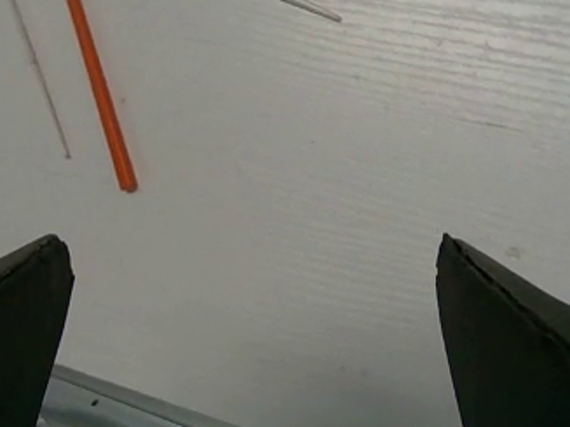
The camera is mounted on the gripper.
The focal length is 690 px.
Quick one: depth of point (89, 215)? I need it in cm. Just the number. 33.3
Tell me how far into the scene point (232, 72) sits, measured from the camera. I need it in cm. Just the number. 31.0
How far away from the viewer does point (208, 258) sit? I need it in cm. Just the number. 31.6
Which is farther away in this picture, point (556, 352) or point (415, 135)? point (415, 135)
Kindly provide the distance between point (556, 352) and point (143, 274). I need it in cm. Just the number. 25.9
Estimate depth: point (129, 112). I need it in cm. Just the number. 32.5
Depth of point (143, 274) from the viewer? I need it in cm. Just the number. 32.6
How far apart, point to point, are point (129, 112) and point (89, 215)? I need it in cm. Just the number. 5.4
